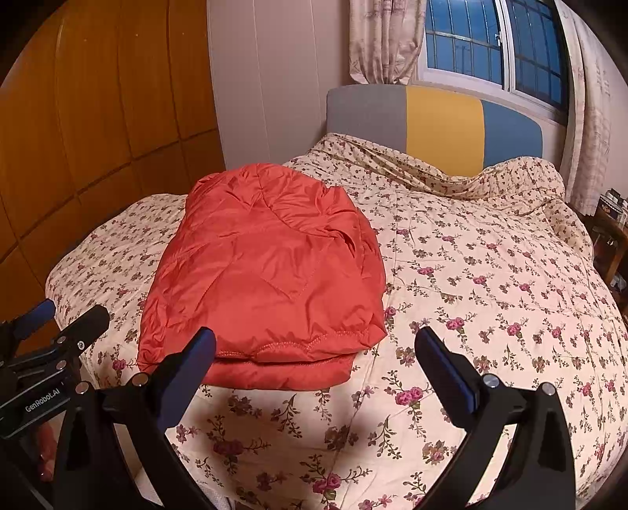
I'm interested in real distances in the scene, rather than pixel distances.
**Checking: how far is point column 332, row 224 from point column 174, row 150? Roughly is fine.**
1499 mm

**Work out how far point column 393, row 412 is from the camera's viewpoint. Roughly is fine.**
197 mm

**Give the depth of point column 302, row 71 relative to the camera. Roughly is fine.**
1143 mm

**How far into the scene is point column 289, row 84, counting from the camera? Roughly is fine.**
1226 mm

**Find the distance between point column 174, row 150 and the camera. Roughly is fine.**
1241 mm

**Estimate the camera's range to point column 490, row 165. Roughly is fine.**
835 mm

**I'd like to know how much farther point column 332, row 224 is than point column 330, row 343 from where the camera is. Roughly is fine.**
67 mm

